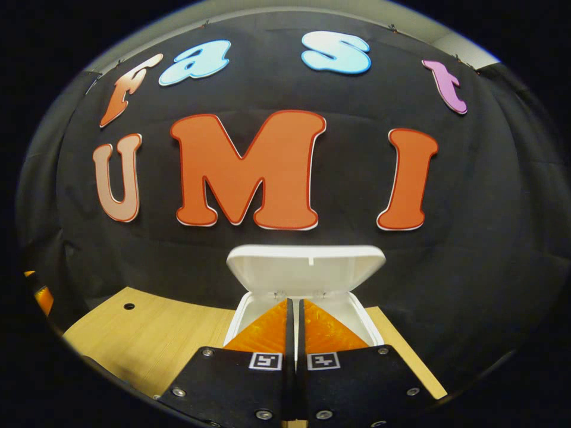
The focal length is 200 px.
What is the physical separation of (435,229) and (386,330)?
1.338 feet

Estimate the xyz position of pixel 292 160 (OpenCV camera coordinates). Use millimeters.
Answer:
(14, -128, 391)

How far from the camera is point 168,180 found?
0.406 m

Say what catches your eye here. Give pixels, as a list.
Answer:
- raised lid (306,270)

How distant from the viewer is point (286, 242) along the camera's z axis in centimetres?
46.6

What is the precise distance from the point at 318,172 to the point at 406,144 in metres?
0.246

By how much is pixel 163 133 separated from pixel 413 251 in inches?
31.19

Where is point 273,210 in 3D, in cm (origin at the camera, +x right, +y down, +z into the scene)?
(-2.8, -1.0, 43.1)

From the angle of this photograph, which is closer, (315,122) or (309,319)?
(309,319)

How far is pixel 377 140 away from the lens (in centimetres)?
37.7

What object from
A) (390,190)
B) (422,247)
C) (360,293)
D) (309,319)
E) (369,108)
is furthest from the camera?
(360,293)

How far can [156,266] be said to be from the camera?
51.2 cm

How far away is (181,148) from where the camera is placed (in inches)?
14.79

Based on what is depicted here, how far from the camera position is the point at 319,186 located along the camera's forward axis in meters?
0.416

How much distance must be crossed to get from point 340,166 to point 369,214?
6.11 inches

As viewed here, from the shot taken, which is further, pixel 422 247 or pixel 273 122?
pixel 422 247

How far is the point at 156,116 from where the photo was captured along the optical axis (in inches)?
13.62

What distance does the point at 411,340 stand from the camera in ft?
1.583
